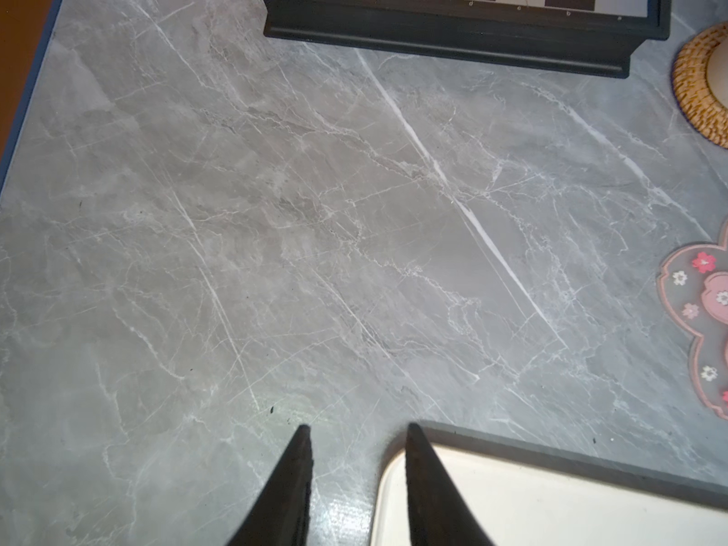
- end effector approach distance the pink blossom coaster at [722, 290] (millimeters): 130
- the rattan coaster at [713, 122] relative to gripper (millimeters; count right and up and forward as positive): [282, 75, 198]
- the pink blossom coaster at [722, 290] offset from gripper (L/R) (millimeters; positive means right): 271
